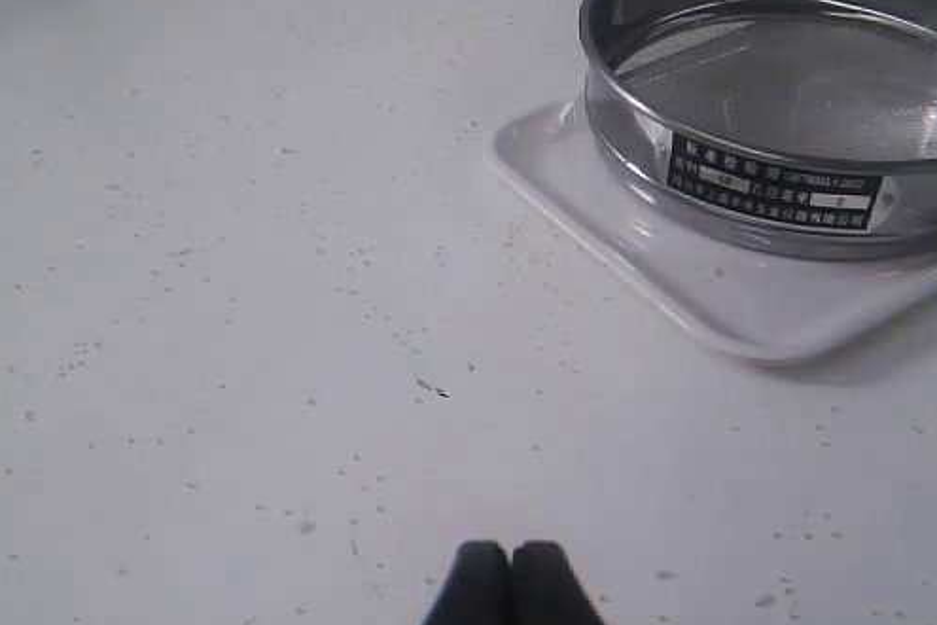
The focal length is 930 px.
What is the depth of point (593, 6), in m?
0.40
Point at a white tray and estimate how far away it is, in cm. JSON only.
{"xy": [769, 309], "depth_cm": 34.1}
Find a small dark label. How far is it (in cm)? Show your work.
Location: (739, 184)
Edges: (669, 166), (871, 208)
Span in pixels = sqrt((871 - 669)^2 + (208 - 166)^2) = 206 px
Physical span: about 7.3 cm
Depth = focal length * physical span / span in pixels = 930 * 7.3 / 206 = 33.0 cm
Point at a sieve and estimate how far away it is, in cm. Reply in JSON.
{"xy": [811, 101], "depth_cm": 42.6}
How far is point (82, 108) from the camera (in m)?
0.47
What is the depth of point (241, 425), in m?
0.31
